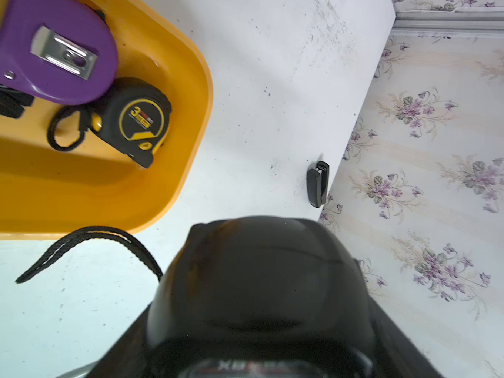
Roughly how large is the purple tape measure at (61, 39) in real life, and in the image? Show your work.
Actual span ≈ 6.7 cm
Edge pixels: (41, 97), (75, 0)
Span in the image = √((75 − 41)² + (97 − 0)²) = 103 px
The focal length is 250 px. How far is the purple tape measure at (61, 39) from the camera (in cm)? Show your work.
Distance = focal length × actual span / span in the image = 250 × 6.7 / 103 = 16.3 cm
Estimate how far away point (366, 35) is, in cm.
54.5
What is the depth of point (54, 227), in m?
0.18
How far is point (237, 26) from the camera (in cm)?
30.2
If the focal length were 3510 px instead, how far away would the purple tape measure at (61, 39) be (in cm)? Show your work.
Distance = focal length × actual span / span in the image = 3510 × 6.7 / 103 = 228.3 cm
